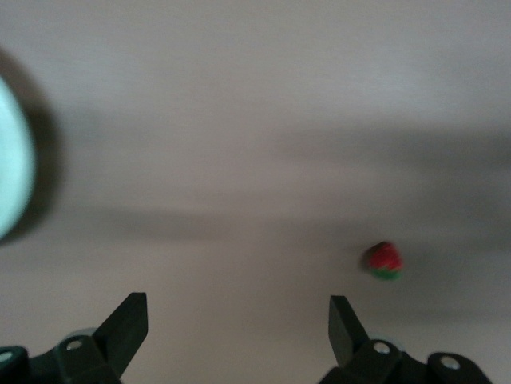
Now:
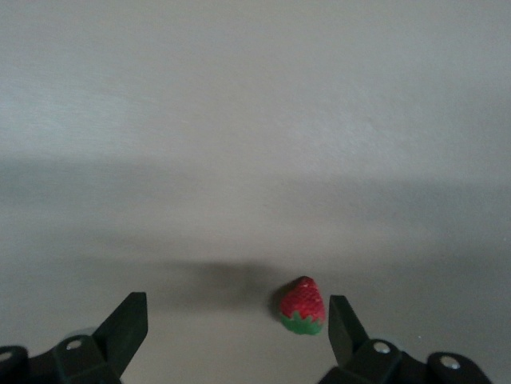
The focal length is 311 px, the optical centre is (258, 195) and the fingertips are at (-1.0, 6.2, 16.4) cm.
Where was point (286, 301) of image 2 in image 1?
[375, 258]
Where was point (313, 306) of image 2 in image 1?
[397, 262]
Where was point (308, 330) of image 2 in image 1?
[393, 277]
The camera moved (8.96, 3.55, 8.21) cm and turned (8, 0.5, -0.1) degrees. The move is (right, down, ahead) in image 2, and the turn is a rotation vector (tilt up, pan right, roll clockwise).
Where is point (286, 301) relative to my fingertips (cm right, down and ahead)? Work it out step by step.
In image 1: (375, 258)
Lens distortion: small
Corrected for the turn = (375, 258) rotated by (-8, -0.5, 0.1) degrees = (376, 305)
Shift in x = 376 - 286 = 90 px
Pixels from centre = 376 - 258 = 118 px
Depth = (focal length * move right - pixels from centre * move ahead) / shift = (311 * 8.96 - 118 * 8.21) / 90 = (2786.56 - 968.78) / 90 = 1817.78 / 90 = 20.2 cm
Right of the camera = (x - centre x) * depth / focal length = (286 - 258) * 20.2 / 311 = 1.8 cm
Down from the camera = (y - centre y) * depth / focal length = (301 - 195) * 20.2 / 311 = 6.9 cm
Offset = (right, down, depth) - fingertips = (1.8, 6.9, 20.2) - (-1.0, 6.2, 16.4) = (2.8, 0.7, 3.8) cm
Would the fingertips close on that exact spot? no
